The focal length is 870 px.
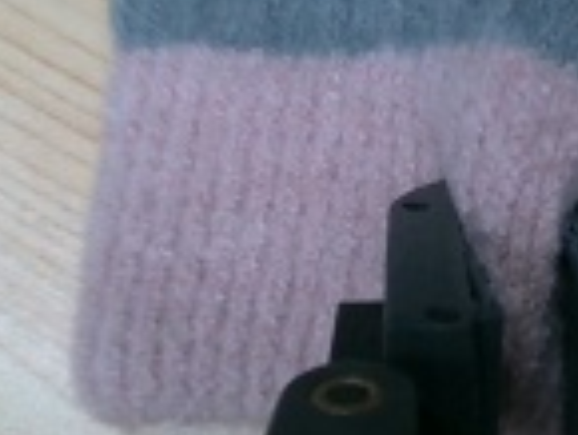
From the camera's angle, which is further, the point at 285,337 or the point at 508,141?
the point at 285,337

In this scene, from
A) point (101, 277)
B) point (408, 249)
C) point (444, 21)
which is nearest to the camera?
point (408, 249)

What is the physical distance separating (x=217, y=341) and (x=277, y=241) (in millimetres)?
15

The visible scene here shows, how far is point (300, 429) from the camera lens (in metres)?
0.067

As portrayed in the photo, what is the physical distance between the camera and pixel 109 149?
131 mm

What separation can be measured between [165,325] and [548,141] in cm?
5.6

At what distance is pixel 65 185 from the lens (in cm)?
14.4

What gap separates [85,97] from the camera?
144mm

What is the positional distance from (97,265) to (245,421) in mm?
34

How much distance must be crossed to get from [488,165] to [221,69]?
0.137ft

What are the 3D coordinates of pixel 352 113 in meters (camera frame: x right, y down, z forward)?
(0.009, -0.014, 0.116)

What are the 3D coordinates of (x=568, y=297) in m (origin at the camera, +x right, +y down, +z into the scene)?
(0.029, 0.008, 0.088)

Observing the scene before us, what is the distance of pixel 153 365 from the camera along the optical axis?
125 mm

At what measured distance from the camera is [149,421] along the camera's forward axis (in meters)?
0.132

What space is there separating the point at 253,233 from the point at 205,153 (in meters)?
0.013

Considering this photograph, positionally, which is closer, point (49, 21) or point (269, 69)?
point (269, 69)

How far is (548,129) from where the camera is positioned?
0.096 m

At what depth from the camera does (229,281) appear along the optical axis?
118mm

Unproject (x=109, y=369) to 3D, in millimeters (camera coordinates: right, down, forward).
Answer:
(-26, 23, 137)

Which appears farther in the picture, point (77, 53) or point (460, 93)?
point (77, 53)

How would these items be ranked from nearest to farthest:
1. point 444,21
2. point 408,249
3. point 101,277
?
point 408,249, point 444,21, point 101,277

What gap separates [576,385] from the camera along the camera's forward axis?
8.4cm
